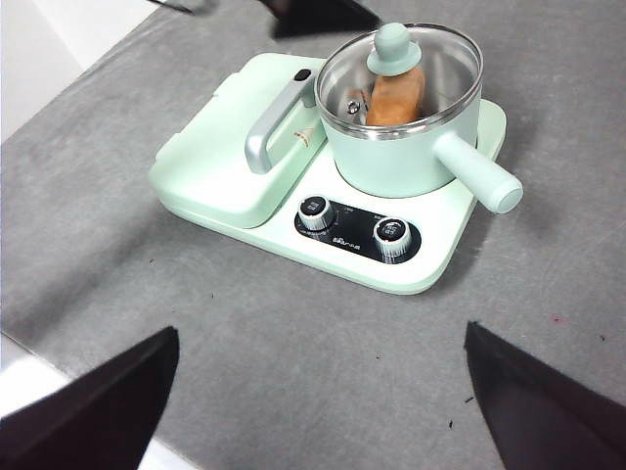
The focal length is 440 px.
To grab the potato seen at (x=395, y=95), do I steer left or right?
Right, I think.
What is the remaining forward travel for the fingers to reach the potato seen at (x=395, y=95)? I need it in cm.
The potato seen at (x=395, y=95): 32.2 cm.
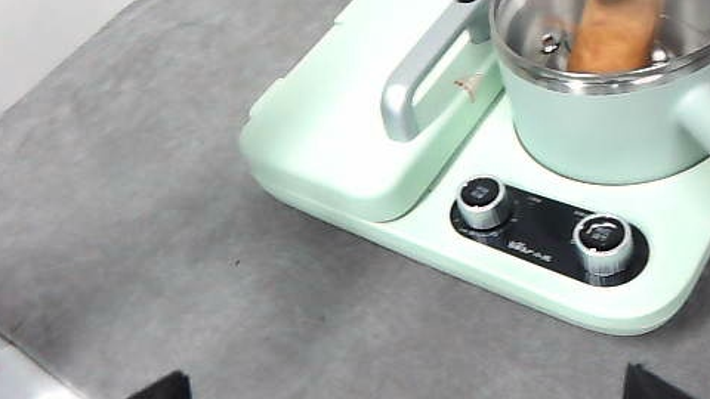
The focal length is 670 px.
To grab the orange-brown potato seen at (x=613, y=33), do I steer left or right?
Right, I think.
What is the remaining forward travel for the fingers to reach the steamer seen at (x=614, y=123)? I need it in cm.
The steamer seen at (x=614, y=123): 28.0 cm.
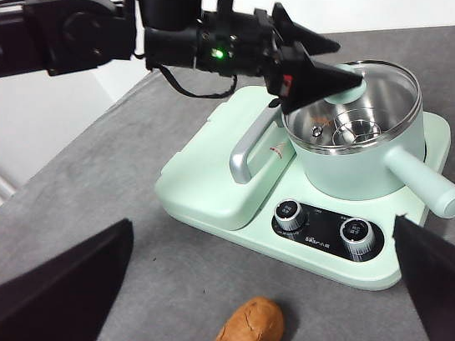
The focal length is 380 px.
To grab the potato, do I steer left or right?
Left, I think.
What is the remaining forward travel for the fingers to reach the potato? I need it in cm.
The potato: 18.9 cm.
